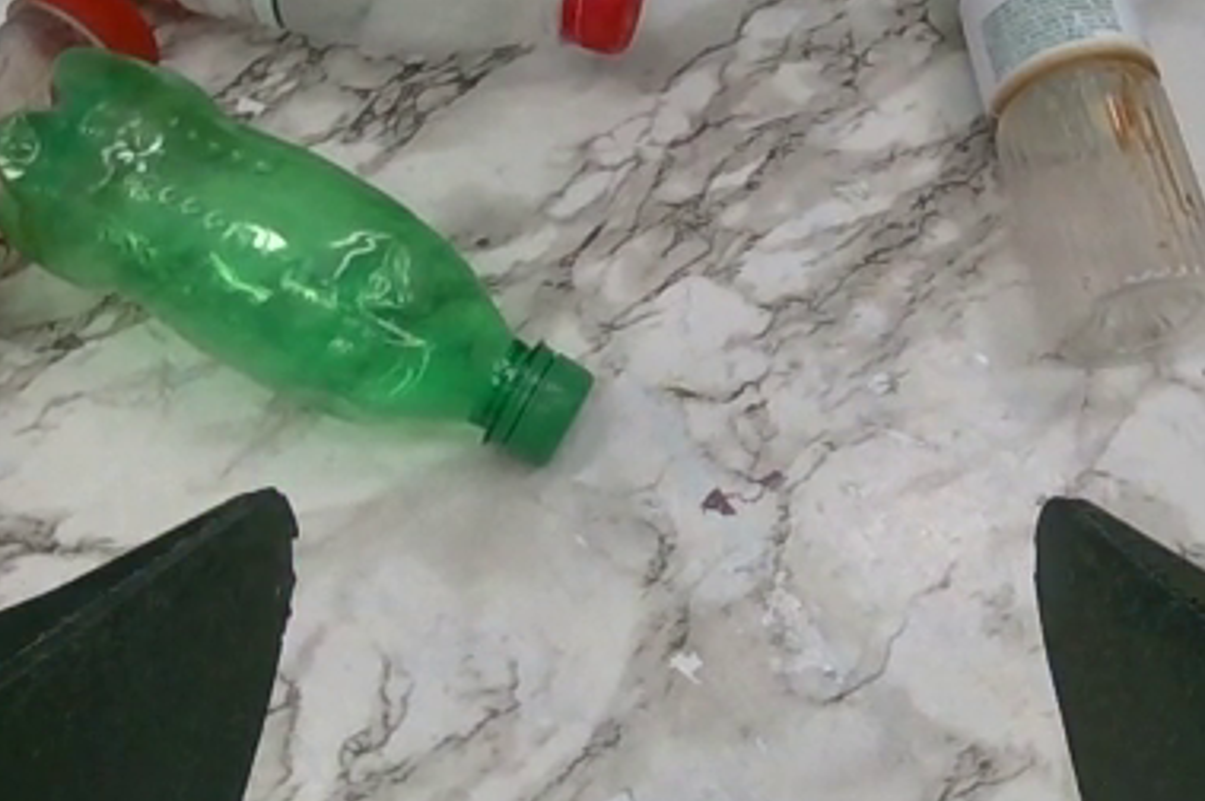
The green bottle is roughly 5.7 centimetres across.
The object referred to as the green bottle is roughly 15.8 centimetres long.
